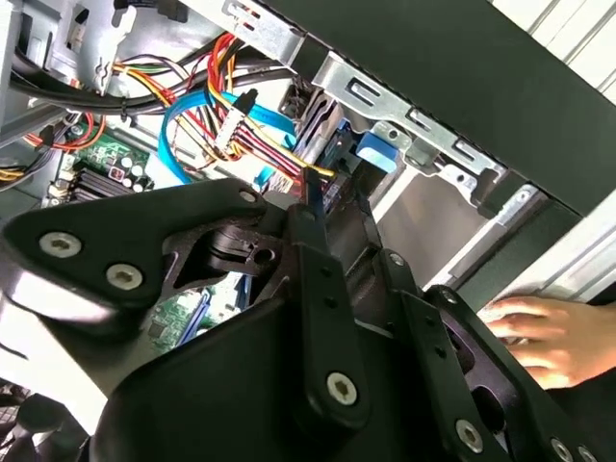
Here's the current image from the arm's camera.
Find the depth of pixel x=56, y=26.

Approx. 21.5 cm

Find the depth of pixel x=134, y=350.

Approx. 6.9 cm

Find the depth of pixel x=506, y=66.

Approx. 12.3 cm

Find the depth of pixel x=609, y=208.

Approx. 34.7 cm

Find the depth of pixel x=170, y=85.

Approx. 28.0 cm

Find the depth of pixel x=486, y=385.

Approx. 9.9 cm

Camera-to-pixel x=570, y=432 range?

Approx. 8.5 cm

How far would I have to move to get from pixel x=134, y=350 to pixel x=570, y=432 in a straight line?

Approx. 9.5 cm

